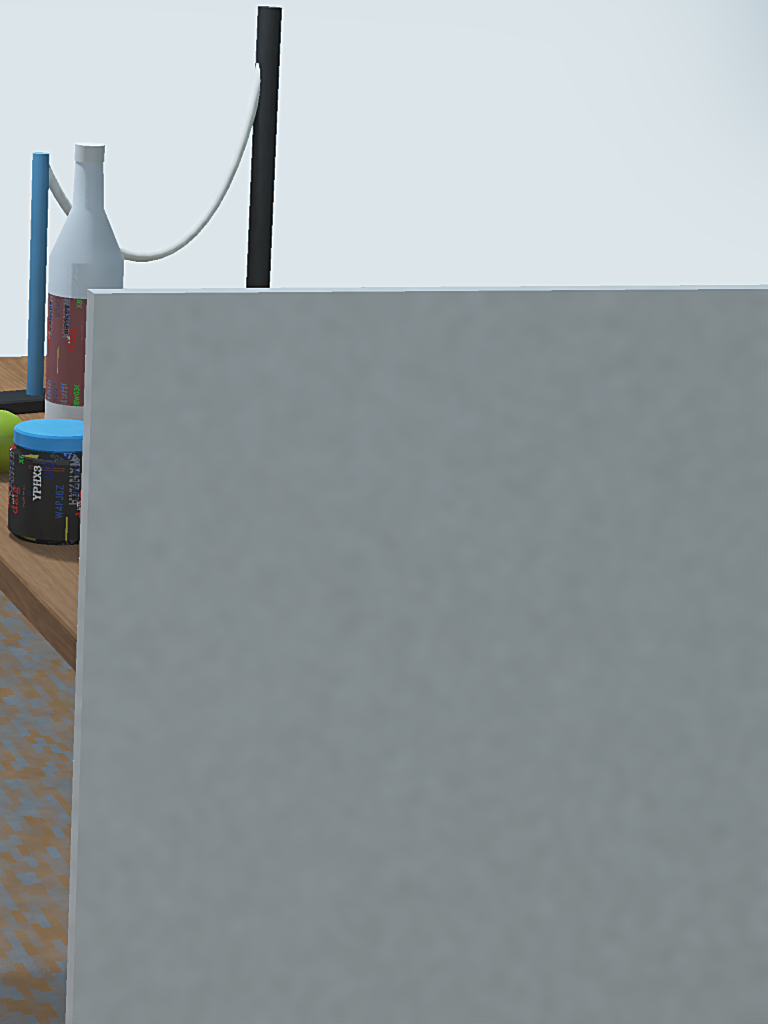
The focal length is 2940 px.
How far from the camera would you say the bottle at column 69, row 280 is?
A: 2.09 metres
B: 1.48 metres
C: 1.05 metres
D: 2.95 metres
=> D
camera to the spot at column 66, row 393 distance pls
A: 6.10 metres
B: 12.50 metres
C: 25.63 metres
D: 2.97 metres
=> D
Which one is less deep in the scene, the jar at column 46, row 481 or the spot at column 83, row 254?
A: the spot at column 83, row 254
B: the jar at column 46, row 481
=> B
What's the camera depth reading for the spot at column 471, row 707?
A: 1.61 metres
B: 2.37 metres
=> B
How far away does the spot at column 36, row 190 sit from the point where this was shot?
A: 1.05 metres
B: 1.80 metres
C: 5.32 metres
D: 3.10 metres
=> D
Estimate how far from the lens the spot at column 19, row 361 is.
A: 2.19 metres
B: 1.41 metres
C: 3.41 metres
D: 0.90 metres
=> C
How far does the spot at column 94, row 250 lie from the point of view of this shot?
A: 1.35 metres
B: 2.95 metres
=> B
